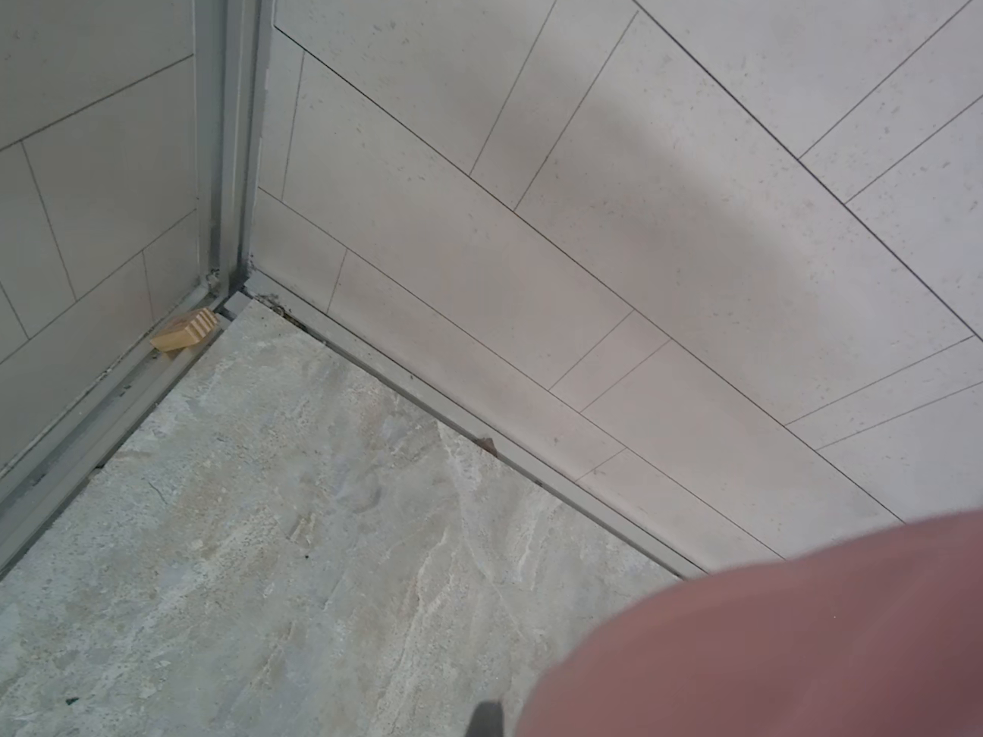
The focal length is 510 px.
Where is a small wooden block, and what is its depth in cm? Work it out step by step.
Position in the image: (190, 328)
Endpoints: (155, 346), (216, 315)
Size in pixels = √((216 - 155)² + (346 - 315)²) = 68 px
True size ≈ 5.6 cm
Distance = focal length · true size / size in pixels = 510 · 5.6 / 68 = 42.0 cm
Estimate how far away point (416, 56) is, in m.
0.30
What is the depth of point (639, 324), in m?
0.39
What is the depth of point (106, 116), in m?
0.28
